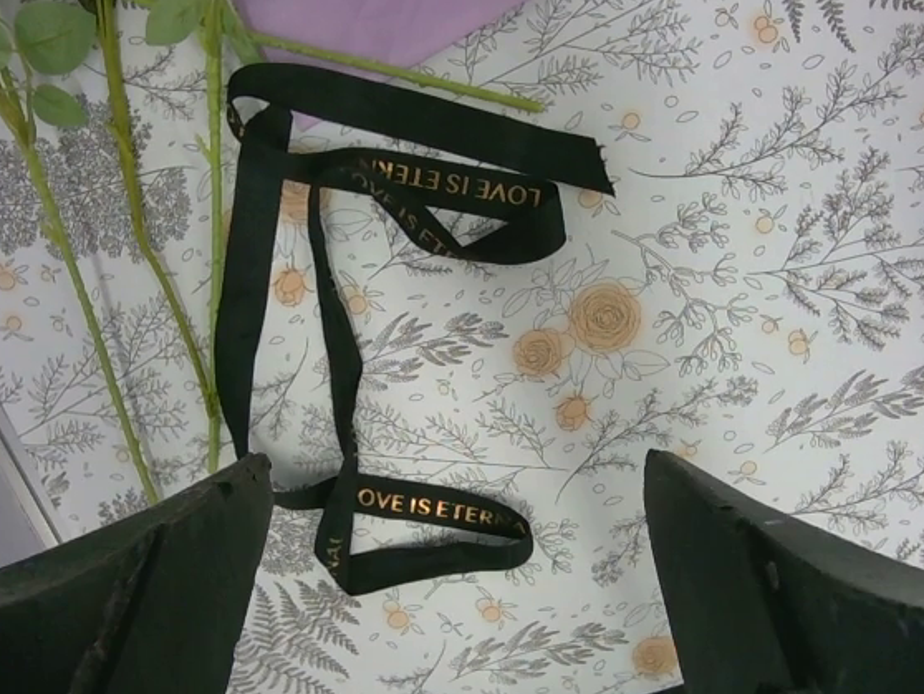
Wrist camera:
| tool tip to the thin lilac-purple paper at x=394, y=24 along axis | 10.7 in |
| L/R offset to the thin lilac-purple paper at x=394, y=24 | left 1.2 in |
